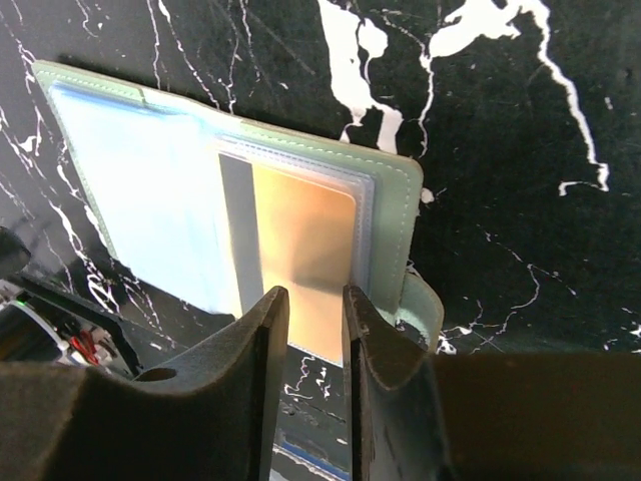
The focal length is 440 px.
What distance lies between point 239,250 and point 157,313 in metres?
0.126

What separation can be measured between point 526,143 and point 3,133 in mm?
254

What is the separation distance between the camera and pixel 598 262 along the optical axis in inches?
4.19

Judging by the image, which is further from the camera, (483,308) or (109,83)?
(109,83)

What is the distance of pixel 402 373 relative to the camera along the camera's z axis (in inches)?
2.86

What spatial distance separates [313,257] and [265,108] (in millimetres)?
51

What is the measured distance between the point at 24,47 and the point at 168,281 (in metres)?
0.114

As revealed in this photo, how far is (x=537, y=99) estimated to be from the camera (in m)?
0.093

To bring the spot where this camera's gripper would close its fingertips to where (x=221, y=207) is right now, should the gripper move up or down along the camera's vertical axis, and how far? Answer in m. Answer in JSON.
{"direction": "up", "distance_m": 0.031}

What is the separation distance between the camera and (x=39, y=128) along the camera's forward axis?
21.0 centimetres

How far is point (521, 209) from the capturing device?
0.109 meters

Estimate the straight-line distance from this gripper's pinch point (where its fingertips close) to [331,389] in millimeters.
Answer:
84

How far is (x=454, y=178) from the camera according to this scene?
0.114 metres

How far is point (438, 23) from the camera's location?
0.094 meters

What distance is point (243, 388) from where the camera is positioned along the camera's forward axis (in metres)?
0.081

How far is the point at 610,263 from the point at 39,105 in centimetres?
22.9

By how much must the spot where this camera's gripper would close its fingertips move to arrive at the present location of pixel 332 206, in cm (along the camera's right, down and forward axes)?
(0.6, -2.9, -1.6)

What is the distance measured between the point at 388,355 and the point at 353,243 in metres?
0.058

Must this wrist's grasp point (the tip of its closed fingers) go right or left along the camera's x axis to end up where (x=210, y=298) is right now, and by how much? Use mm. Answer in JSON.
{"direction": "left", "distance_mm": 49}

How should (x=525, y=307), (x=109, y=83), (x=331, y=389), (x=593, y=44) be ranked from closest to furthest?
1. (x=593, y=44)
2. (x=525, y=307)
3. (x=109, y=83)
4. (x=331, y=389)

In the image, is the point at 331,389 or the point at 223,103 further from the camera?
the point at 331,389

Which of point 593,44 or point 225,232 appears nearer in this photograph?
point 593,44

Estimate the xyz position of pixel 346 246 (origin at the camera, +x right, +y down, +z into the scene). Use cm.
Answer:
(0.8, 0.2, 13.9)

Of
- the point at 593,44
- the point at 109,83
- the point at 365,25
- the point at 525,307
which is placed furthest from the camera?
the point at 109,83

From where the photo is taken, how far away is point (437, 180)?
0.383ft

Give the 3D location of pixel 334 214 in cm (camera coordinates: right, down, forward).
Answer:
(0.4, -0.8, 13.4)

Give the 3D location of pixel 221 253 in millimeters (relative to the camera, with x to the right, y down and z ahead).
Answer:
(-40, 5, 178)
